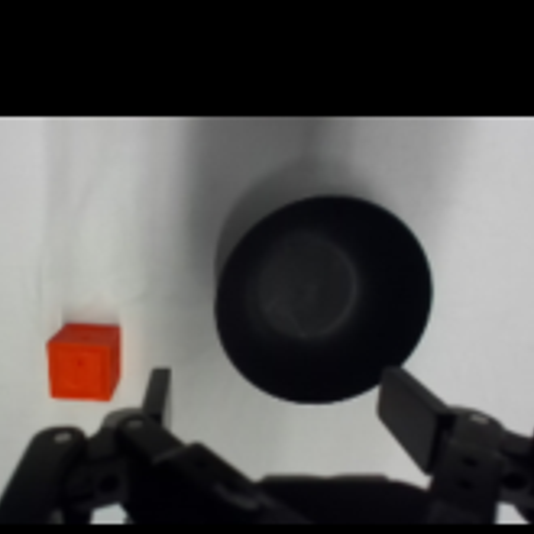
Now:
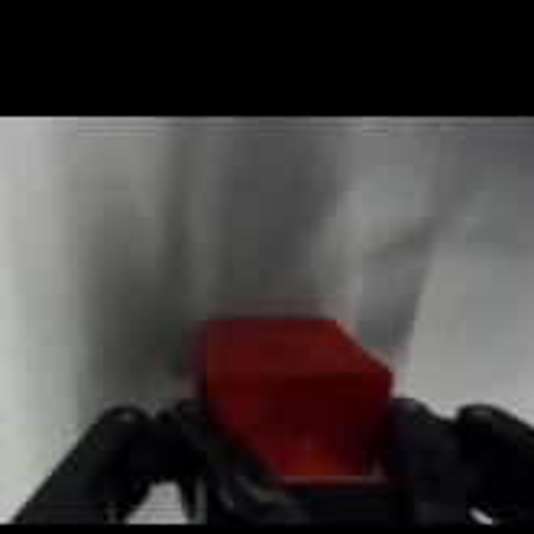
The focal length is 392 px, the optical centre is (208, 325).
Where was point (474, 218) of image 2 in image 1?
[167, 291]
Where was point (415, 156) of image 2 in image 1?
[139, 266]
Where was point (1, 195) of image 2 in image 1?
out of view
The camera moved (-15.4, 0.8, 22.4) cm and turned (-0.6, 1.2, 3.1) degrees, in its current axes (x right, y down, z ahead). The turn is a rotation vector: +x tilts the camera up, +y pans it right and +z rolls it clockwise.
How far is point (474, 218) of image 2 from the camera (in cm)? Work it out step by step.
Same point in image 1: (167, 291)
Lens distortion: small
Without the rotation = (167, 291) rotated by (0.6, -1.2, -3.1) degrees = (157, 289)
Disparity in x = 157 - 474 = -317 px
Pixels from centre = 157 - 208 = -51 px
Depth = (focal length * move right - pixels from centre * move ahead) / disparity = (392 * (-15.4) - (-51) * 22.4) / (-317) = (-6036.8 - (-1142.4)) / (-317) = -4894.4 / (-317) = 15.4 cm
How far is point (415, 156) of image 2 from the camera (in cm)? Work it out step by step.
Same point in image 1: (139, 266)
Lens distortion: small
Without the rotation = (139, 266) rotated by (0.6, -1.2, -3.1) degrees = (127, 266)
Disparity in x = 127 - 415 = -288 px
Pixels from centre = 127 - 208 = -81 px
Depth = (focal length * move right - pixels from centre * move ahead) / disparity = (392 * (-15.4) - (-81) * 22.4) / (-288) = (-6036.8 - (-1814.4)) / (-288) = -4222.4 / (-288) = 14.7 cm
